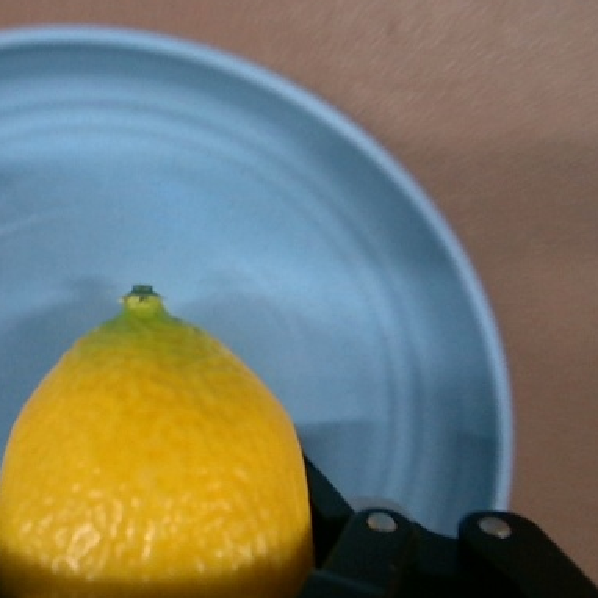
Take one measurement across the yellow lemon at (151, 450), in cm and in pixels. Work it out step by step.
Real size ~ 5.4 cm
Opposite edges: (7, 450), (301, 450)
Size in pixels = 301 - 7 = 294 px
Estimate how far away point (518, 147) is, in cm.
15.4
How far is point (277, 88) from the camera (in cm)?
12.7
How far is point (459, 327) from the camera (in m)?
0.138
